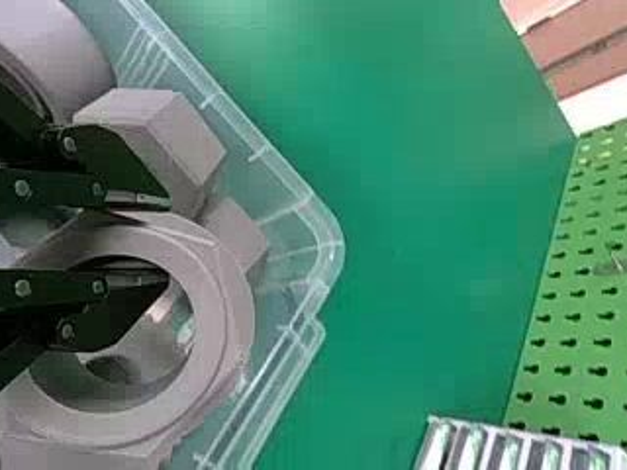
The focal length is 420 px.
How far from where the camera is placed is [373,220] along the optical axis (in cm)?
55.9

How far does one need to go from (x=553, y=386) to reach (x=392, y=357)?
28.4 centimetres

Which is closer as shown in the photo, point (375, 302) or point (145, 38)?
point (145, 38)

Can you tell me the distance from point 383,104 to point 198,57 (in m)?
0.273

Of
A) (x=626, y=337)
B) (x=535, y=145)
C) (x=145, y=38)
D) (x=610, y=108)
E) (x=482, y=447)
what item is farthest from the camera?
(x=610, y=108)

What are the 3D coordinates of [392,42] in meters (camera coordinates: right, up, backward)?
(0.126, 0.305, -0.662)

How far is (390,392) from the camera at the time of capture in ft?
1.688

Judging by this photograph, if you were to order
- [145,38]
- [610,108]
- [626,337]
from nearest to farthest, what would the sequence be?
[145,38]
[626,337]
[610,108]

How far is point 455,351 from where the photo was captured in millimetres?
597

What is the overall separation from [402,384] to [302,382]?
5.89 inches

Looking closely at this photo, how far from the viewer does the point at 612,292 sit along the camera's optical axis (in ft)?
2.180

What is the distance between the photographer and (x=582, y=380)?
58.5 cm

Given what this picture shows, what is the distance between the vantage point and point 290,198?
1.066 feet

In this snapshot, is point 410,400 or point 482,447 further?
point 410,400

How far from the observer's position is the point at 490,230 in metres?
0.714

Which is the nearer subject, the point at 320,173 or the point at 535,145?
the point at 320,173

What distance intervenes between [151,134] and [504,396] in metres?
0.640

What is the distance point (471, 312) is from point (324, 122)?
36.1 centimetres

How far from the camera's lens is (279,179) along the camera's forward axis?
12.43 inches

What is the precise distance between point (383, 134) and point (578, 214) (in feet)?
1.661

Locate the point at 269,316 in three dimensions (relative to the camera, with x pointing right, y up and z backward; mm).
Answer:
(-32, -61, -319)

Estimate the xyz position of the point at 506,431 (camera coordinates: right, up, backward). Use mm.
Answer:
(214, -219, -452)

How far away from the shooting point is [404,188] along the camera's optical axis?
0.608 metres
